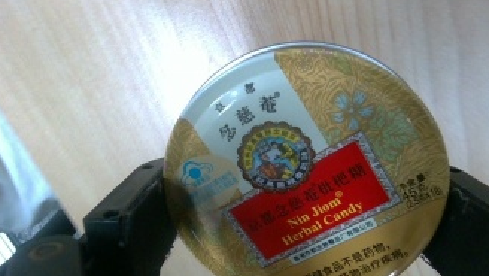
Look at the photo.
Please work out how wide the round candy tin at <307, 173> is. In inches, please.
2.7 inches

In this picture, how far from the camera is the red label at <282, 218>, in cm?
8.1 centimetres

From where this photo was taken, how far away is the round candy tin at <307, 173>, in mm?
77 millimetres

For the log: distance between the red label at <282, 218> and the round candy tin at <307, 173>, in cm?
1.3 centimetres

